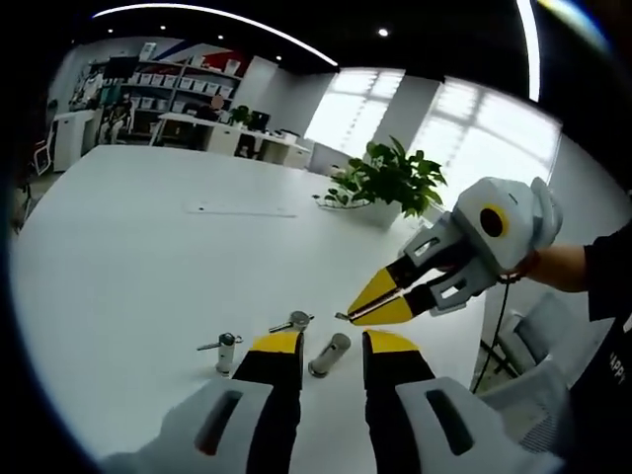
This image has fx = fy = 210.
Along the camera's viewing axis, point (267,75) is 4088 mm out.
The 3D distance between point (222,251) and point (185,151) comes to 707 mm.
From the camera's viewpoint, the farther of point (222,251) and point (185,151) is point (185,151).
The direct distance between point (267,75) and point (322,89) works out to 1720 mm.
Point (322,89) appears at a camera distance of 3949 mm.
The straight-line distance between point (485,264) and point (487,284) is 18 mm.
